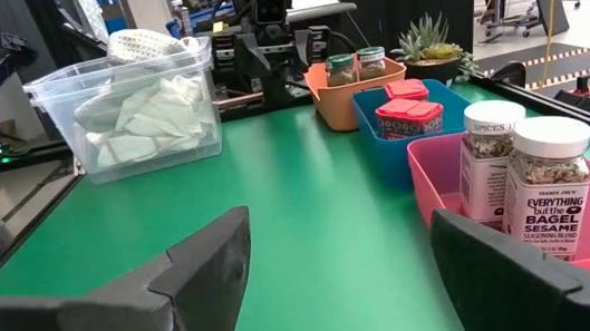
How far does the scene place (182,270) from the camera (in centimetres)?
6.8

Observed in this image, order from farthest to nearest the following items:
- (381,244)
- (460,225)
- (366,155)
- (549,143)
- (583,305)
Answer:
(366,155) > (381,244) > (549,143) > (460,225) > (583,305)

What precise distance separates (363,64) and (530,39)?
4.18m

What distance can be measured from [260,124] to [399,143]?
0.36 m

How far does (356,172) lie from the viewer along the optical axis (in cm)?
46.9

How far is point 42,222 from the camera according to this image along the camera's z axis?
0.51m

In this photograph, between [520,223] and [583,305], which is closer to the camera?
[583,305]

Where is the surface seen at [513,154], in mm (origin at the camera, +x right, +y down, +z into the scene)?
(164, -8, 264)

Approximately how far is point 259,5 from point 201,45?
4.14 inches

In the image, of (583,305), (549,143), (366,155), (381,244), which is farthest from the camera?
(366,155)

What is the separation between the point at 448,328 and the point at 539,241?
0.09m

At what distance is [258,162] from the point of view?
0.55 meters

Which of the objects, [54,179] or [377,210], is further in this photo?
[54,179]

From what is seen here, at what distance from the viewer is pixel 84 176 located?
61.8 centimetres

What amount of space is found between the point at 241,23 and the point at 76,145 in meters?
0.31

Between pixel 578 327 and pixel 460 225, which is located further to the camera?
pixel 460 225

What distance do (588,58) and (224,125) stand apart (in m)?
3.88

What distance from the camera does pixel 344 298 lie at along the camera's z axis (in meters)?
0.30

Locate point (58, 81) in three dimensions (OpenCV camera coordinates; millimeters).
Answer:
(-328, -116, 511)

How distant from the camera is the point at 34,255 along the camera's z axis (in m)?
0.44

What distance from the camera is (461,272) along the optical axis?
8.7 centimetres

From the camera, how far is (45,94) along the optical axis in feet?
1.69

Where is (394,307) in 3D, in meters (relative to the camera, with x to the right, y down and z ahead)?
(0.077, 0.110, 0.280)
